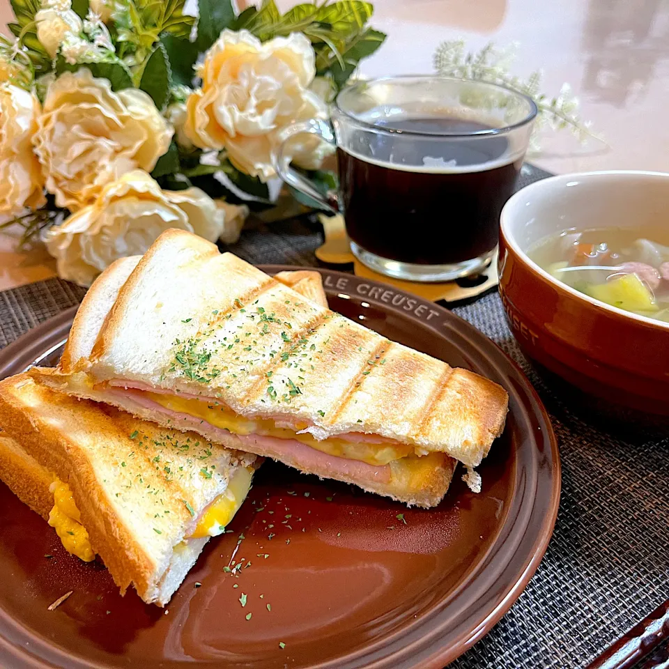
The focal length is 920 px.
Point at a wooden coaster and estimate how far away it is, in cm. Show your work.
Location: (424, 290)
Opposite edges: (323, 244), (484, 292)
Size in the image = √((484 - 323)² + (292 - 244)²) = 168 px
Actual size ≈ 7.6 cm
Distance = focal length · actual size / size in the image = 920 · 7.6 / 168 = 41.6 cm
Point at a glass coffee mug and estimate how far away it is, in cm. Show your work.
Location: (420, 170)
Opposite edges: (324, 205), (531, 128)
Size in the image = √((531 - 324)² + (205 - 128)²) = 221 px
Actual size ≈ 9.5 cm
Distance = focal length · actual size / size in the image = 920 · 9.5 / 221 = 39.5 cm
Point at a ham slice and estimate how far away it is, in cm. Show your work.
Location: (270, 444)
Opposite edges: (107, 390), (389, 480)
Size in the image = √((389 - 107)² + (480 - 390)²) = 296 px
Actual size ≈ 10.2 cm
Distance = focal length · actual size / size in the image = 920 · 10.2 / 296 = 31.7 cm
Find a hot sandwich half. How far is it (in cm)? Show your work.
Location: (279, 376)
Opposite edges: (81, 310), (488, 446)
Size in the image = √((488 - 81)² + (446 - 310)²) = 429 px
Actual size ≈ 14.8 cm
Distance = focal length · actual size / size in the image = 920 · 14.8 / 429 = 31.7 cm
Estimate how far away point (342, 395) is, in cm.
31.4
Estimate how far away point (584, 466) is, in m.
0.316
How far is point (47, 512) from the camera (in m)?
0.297
